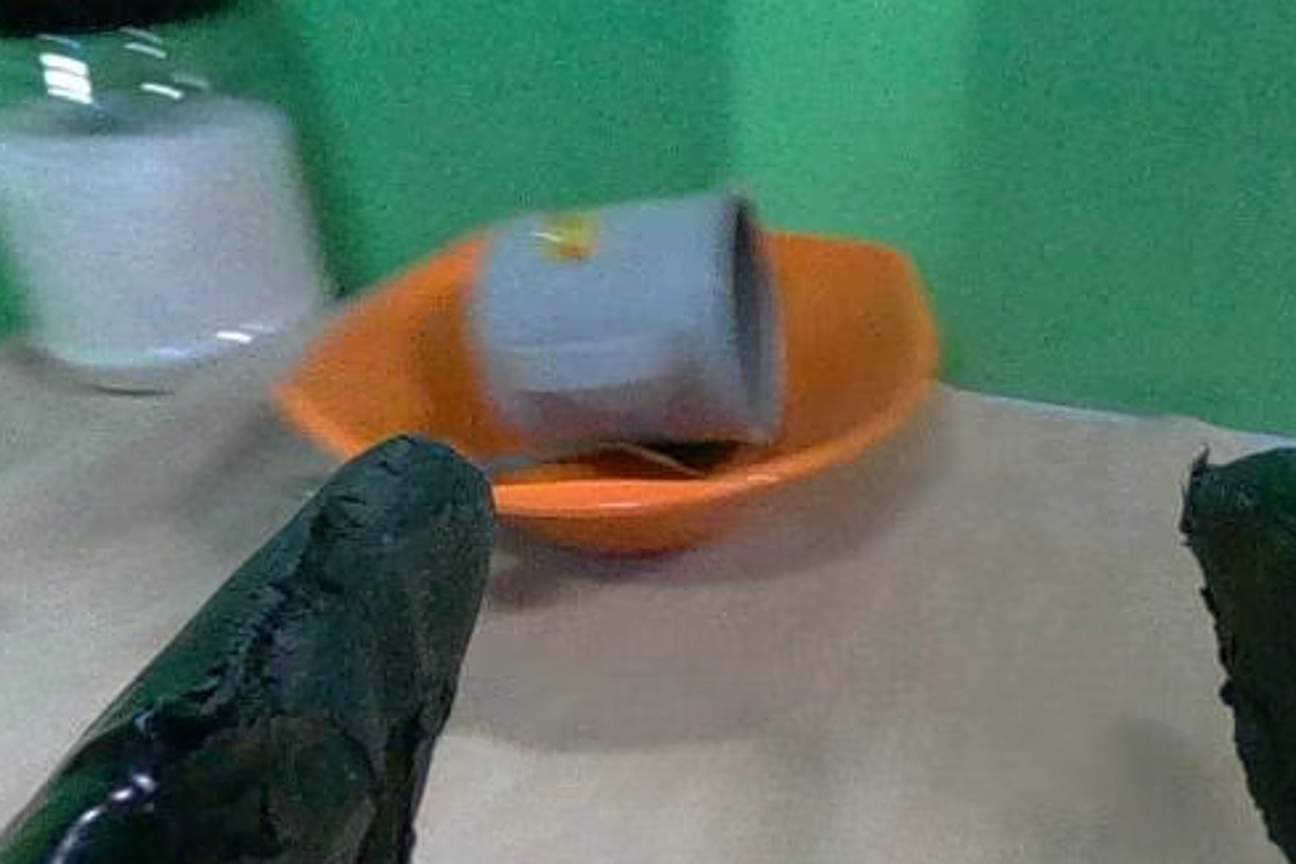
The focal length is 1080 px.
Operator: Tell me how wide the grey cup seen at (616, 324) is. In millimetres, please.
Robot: 95 mm.
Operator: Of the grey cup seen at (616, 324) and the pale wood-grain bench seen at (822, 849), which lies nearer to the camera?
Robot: The pale wood-grain bench.
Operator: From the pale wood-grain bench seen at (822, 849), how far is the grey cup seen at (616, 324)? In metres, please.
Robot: 0.148 m.
